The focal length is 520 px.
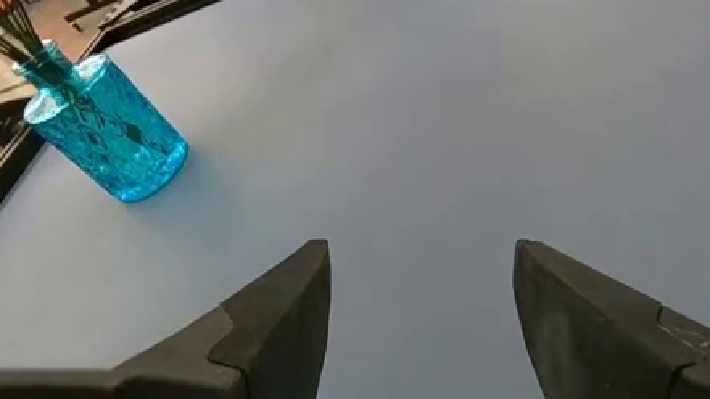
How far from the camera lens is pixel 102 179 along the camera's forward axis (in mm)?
351

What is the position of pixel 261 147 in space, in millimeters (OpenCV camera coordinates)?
(-60, -34, 340)

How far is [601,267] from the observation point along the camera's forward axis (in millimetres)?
191

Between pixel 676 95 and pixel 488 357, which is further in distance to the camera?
pixel 676 95

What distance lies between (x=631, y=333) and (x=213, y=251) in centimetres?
25.6

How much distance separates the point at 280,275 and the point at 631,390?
5.4 cm

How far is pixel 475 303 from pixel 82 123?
260 mm

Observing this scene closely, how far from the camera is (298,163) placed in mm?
311

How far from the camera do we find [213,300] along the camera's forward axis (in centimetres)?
27.1

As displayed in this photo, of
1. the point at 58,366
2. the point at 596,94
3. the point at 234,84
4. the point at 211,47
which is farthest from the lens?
the point at 211,47

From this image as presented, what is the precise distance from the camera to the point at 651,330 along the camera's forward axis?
6.6 centimetres

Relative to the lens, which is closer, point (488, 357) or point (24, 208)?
point (488, 357)

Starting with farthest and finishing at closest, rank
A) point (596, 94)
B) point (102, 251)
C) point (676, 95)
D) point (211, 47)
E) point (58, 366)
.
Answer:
point (211, 47)
point (102, 251)
point (58, 366)
point (596, 94)
point (676, 95)

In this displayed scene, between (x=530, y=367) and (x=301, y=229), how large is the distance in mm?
136

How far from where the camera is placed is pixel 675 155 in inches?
8.09

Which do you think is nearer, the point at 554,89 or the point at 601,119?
the point at 601,119

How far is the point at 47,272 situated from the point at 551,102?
0.333 m

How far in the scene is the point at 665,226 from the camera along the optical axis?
0.622ft

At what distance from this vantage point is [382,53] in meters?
0.348

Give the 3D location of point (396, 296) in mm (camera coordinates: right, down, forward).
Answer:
(18, 41, 223)

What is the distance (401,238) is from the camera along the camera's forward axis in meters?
0.241

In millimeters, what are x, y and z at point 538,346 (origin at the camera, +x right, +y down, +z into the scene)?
(33, 26, 93)

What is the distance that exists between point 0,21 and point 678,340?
0.346 meters
